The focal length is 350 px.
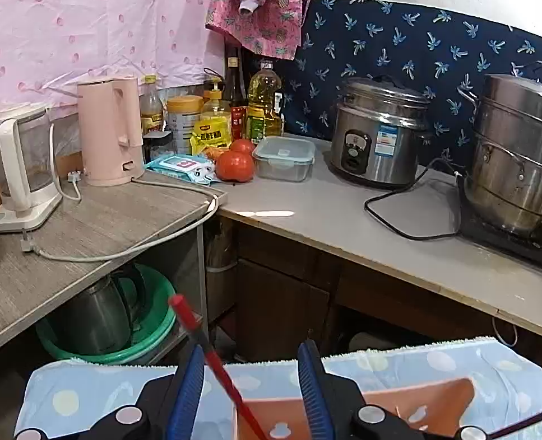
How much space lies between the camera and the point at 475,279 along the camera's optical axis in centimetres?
54.7

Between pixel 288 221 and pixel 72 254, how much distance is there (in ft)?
1.32

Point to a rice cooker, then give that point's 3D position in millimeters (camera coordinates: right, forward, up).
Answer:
(378, 132), at (256, 778, 212)

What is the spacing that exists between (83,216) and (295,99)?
0.88 m

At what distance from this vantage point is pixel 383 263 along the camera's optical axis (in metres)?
0.57

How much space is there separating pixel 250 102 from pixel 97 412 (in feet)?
2.92

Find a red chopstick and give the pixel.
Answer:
(232,389)

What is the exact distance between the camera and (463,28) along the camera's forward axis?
776mm

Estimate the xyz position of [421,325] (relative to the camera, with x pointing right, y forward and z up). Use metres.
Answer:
(0.324, 0.659, -0.215)

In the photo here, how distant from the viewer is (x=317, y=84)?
44.39 inches

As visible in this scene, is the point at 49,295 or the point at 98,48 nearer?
the point at 49,295

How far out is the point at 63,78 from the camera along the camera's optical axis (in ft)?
2.12

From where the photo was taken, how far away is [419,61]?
89.5cm

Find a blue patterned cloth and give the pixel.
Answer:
[115, 401]

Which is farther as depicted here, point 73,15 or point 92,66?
point 92,66

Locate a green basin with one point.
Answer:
(153, 316)

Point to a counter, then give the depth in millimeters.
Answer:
(389, 238), 647 millimeters

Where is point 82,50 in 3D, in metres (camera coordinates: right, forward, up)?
(-0.436, 0.665, 0.423)

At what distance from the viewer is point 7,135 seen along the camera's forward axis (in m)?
0.44

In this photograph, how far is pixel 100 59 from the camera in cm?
72.1

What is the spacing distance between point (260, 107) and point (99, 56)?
48.0 centimetres

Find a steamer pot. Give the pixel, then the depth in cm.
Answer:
(529, 154), 52.9 cm

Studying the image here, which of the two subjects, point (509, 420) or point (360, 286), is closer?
point (509, 420)
